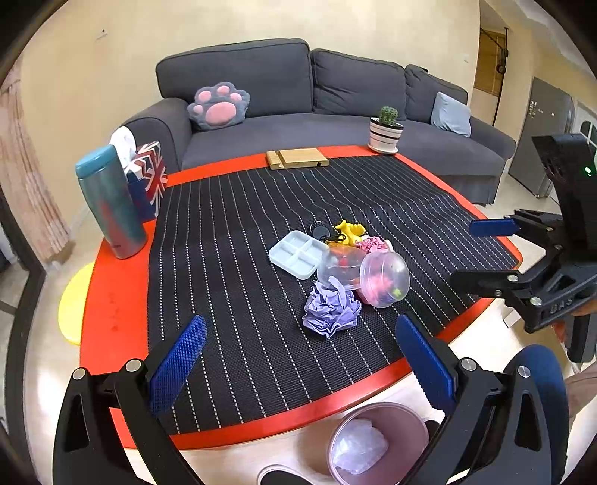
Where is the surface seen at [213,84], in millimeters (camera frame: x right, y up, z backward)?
(-402, 771, -787)

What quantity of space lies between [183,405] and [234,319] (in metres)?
0.102

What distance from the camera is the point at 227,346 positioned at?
0.196 metres

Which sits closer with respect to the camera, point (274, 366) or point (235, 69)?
point (274, 366)

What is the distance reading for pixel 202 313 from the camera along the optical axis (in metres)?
0.219

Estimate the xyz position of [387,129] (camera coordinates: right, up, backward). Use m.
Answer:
(0.223, 0.318, -0.501)

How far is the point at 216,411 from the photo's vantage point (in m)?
0.151

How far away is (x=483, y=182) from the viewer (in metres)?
1.174

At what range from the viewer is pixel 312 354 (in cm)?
19.5

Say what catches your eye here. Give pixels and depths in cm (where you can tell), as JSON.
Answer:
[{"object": "purple paper wad", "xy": [331, 308], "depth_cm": 19.5}, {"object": "clear tub", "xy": [384, 280]}]

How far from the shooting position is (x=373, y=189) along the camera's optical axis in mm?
411

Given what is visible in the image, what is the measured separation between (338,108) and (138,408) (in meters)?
1.354

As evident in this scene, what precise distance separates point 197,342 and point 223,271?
0.169 metres

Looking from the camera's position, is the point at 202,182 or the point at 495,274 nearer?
the point at 495,274

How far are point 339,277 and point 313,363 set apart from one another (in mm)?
88

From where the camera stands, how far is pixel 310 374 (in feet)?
0.593

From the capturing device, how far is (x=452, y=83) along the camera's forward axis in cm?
114.3

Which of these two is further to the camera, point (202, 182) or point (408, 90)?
point (408, 90)
